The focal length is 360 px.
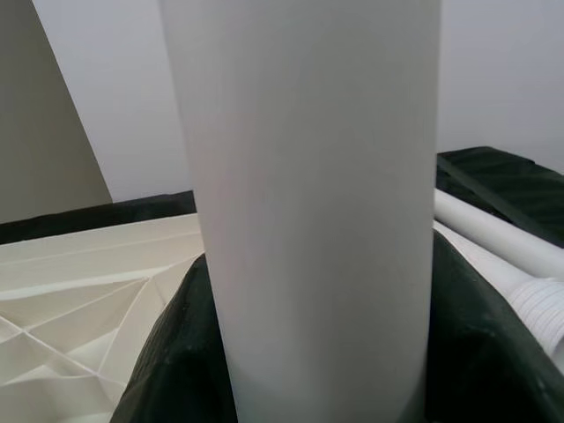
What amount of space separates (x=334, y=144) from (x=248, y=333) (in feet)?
0.108

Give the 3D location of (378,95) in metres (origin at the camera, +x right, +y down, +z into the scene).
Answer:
(0.015, -0.017, 0.054)

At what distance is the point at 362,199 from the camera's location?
0.055m

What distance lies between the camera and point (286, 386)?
0.057 m

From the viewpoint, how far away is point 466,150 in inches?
21.38

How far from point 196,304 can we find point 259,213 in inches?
0.85

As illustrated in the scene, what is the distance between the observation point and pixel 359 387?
56 mm

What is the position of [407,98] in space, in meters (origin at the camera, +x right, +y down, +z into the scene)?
(0.020, -0.017, 0.057)

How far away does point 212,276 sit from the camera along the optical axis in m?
0.061

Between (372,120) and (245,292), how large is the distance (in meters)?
0.033

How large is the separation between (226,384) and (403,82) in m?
0.058

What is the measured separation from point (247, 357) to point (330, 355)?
1.4 cm

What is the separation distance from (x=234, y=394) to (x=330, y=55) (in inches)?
2.28

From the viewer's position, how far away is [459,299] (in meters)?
0.058

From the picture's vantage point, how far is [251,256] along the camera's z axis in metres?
0.055

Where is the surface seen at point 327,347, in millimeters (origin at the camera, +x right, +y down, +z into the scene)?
(7, 21, 54)

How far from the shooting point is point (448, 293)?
0.060 meters

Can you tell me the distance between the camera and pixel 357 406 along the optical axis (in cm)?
5.7
